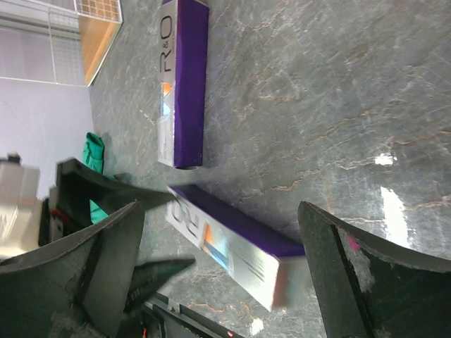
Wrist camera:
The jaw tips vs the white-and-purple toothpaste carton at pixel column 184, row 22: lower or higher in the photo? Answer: lower
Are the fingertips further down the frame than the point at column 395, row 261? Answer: no
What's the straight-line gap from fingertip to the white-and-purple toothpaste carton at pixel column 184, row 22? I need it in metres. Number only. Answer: 0.237
